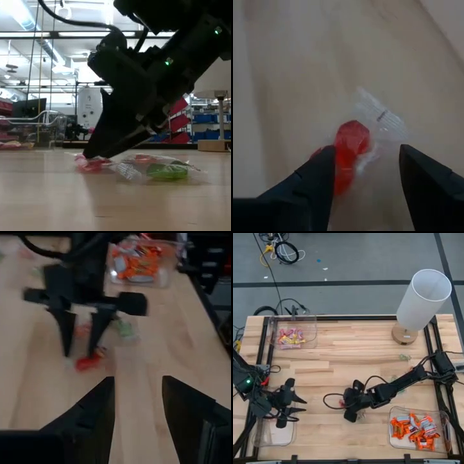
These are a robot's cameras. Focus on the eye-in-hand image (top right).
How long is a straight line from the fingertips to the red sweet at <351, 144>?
approximately 0.008 m
